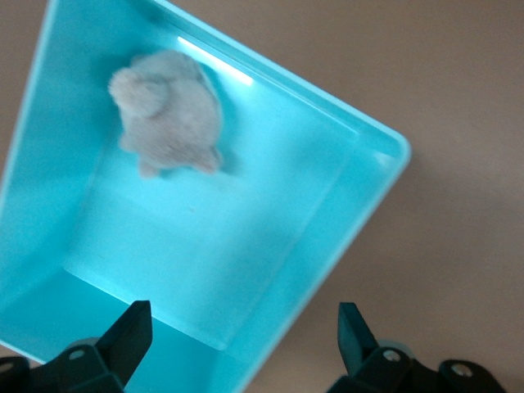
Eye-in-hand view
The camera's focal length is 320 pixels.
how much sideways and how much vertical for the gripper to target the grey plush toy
To point right at the grey plush toy, I need to shift 6.8 centimeters left and 13.6 centimeters up.

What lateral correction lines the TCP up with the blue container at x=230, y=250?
The horizontal offset in the image from the tool tip to the blue container is 2.7 centimeters left.

